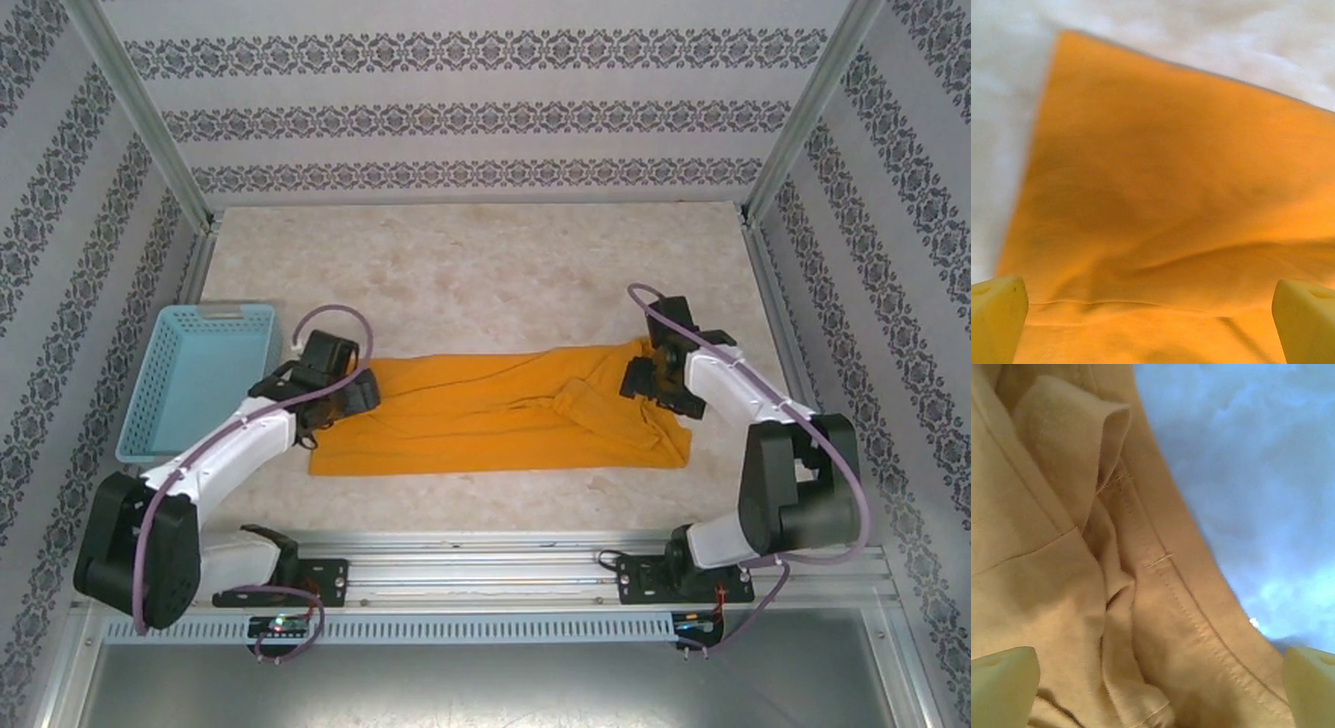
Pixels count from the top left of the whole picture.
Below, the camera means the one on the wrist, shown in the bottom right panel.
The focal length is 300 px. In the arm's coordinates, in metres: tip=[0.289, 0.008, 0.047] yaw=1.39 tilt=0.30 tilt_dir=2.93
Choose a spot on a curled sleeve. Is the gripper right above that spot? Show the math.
Curled sleeve: pixel (1072, 432)
Where the gripper would land: (1159, 613)
Error right in the image ≈ -0.031 m
Error up in the image ≈ 0.073 m
Image right, in the arm's axes = (cos(yaw), sin(yaw)) = (cos(1.39), sin(1.39)) = (0.180, 0.984)
Image up, in the arm's axes = (-sin(yaw), cos(yaw)) = (-0.984, 0.180)
Move = error right * image right + error up * image up = -0.031 * (0.180, 0.984) + 0.073 * (-0.984, 0.180) = (-0.077, -0.017) m
Target = tip + move = (0.289, 0.008) + (-0.077, -0.017) = (0.212, -0.009) m
Length of the move = sqrt((-0.077)^2 + (-0.017)^2) = 0.079 m
Lined up (within 0.02 m)? 0.079 >= 0.02, so no
